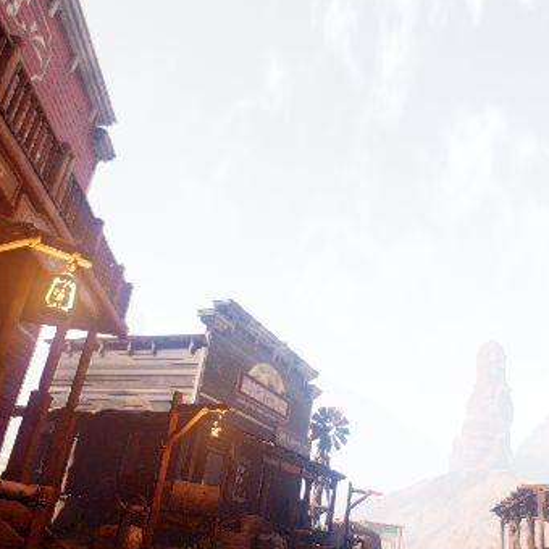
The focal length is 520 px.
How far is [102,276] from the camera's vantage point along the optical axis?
11116 millimetres

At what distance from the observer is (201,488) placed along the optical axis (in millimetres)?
11279

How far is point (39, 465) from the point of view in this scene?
20.1 meters

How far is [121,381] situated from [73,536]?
9225 millimetres

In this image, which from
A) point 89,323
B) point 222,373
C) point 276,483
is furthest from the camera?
point 276,483

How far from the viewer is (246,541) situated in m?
12.4

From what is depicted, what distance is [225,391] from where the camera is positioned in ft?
65.7

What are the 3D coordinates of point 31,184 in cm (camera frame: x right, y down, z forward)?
(-316, -109, 737)

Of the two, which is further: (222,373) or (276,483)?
(276,483)

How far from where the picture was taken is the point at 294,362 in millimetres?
25191

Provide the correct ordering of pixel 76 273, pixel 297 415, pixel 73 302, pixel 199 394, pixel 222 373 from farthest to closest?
pixel 297 415, pixel 222 373, pixel 199 394, pixel 76 273, pixel 73 302

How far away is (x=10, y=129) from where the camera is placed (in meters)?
6.73

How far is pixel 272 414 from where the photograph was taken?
23130mm

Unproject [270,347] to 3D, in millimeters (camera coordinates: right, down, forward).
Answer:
(-100, 3506, 23353)

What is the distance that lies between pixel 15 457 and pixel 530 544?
20.7 meters

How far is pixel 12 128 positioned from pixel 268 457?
14930 millimetres

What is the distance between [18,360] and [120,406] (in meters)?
5.84

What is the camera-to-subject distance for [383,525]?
3767 centimetres

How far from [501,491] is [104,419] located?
65.3 meters

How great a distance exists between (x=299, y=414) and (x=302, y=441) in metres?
4.47

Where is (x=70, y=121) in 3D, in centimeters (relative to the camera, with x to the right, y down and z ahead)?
(-574, -418, 1618)

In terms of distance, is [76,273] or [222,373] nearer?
[76,273]

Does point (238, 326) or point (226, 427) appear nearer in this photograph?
point (226, 427)
